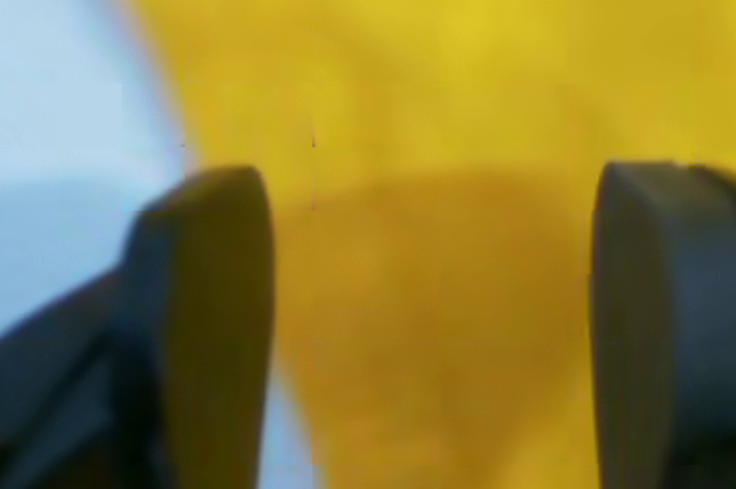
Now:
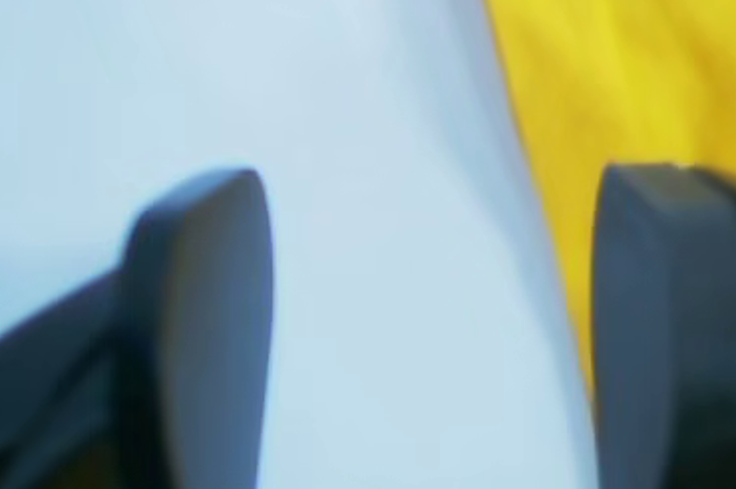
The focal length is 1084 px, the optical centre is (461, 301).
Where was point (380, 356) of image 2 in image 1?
out of view
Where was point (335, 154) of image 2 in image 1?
out of view
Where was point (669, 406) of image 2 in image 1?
on the gripper
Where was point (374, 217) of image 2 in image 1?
out of view
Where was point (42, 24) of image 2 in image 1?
out of view
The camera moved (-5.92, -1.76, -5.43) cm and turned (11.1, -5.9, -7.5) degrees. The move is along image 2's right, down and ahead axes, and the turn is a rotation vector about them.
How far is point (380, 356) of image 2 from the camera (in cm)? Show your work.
Match in image 1: out of view, so can't triangulate
Depth ≈ 23.0 cm
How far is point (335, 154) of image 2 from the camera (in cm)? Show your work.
Match in image 1: out of view, so can't triangulate
Depth ≈ 23.2 cm
